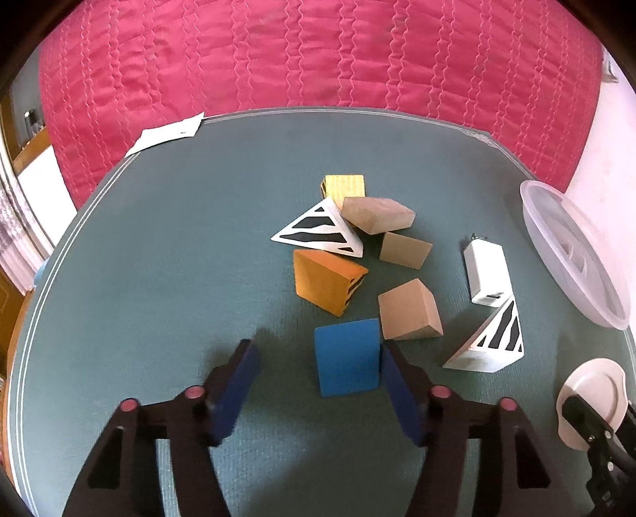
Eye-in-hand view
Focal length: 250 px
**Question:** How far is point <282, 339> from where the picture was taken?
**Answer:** 13.1cm

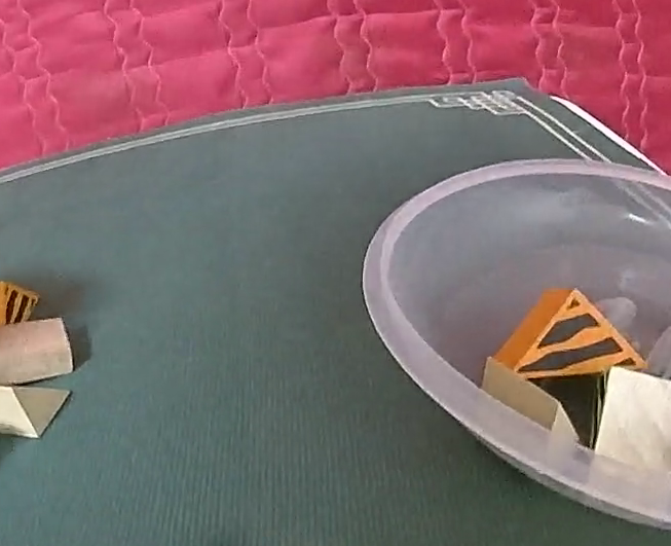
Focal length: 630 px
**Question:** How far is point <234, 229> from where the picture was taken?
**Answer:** 36.4cm

